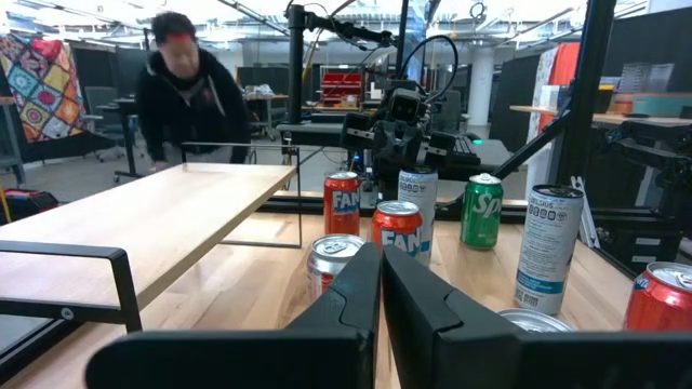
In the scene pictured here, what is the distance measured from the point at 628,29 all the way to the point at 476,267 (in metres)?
3.20

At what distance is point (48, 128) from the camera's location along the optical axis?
14.954 ft

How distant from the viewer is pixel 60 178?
12.605 ft

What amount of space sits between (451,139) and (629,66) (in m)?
2.75

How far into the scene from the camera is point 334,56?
533.0 cm

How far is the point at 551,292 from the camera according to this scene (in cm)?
41.9

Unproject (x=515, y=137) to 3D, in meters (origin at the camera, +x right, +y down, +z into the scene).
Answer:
(2.256, -0.814, 4.736)

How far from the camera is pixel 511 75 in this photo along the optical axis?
4.71 m

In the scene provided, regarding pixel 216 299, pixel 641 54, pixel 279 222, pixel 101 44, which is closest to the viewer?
pixel 216 299

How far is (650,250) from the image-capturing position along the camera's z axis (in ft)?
2.33

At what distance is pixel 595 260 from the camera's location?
585 millimetres

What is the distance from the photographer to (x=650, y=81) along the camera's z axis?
2347 millimetres

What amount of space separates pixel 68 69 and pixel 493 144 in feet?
19.00

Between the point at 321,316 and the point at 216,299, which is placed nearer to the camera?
the point at 321,316

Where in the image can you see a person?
(189, 91)

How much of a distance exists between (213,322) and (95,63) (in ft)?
18.80

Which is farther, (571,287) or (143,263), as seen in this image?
(571,287)

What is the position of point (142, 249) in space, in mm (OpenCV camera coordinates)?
(-162, 40, 272)
